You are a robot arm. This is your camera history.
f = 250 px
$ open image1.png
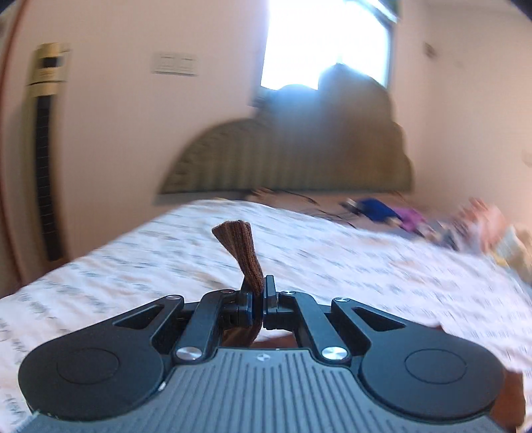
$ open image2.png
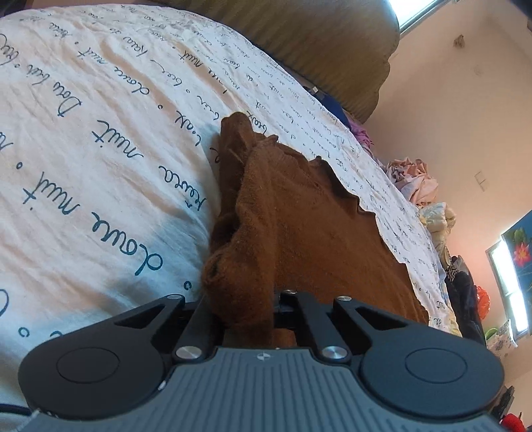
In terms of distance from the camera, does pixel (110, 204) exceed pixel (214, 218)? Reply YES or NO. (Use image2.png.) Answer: NO
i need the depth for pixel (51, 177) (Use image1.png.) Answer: 54.9 centimeters
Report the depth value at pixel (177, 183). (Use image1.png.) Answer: 94.1 centimeters
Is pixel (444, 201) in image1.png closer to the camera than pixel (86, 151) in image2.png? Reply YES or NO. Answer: NO
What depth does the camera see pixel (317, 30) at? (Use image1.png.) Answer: 107.0 centimeters
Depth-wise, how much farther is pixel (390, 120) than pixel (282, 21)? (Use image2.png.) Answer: 118.6 centimeters
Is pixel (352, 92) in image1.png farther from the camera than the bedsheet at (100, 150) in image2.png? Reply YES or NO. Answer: YES
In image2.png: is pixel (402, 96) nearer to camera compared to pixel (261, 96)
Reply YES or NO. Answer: NO
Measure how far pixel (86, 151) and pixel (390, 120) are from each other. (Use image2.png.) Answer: 254.2 centimeters
